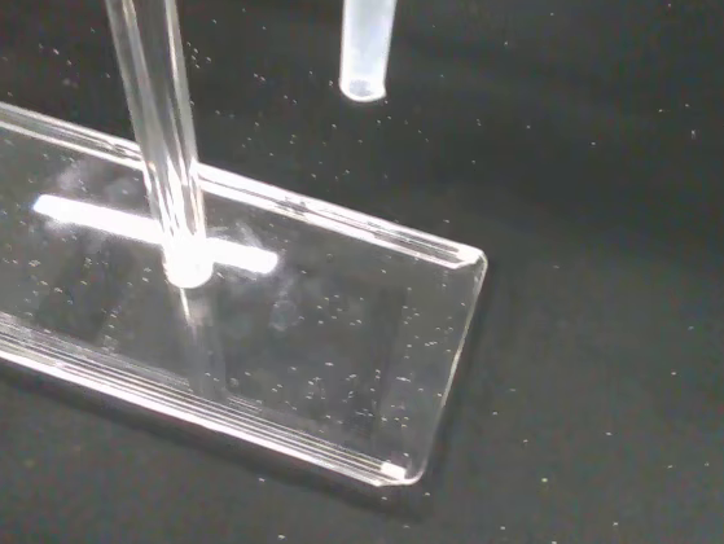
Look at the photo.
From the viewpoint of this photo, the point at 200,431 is 0.252 meters away.
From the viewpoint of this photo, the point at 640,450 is 0.260 meters away.
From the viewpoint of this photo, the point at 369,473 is 0.247 meters away.
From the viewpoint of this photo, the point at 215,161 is 0.321 meters away.
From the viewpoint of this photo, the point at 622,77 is 0.370 meters away.
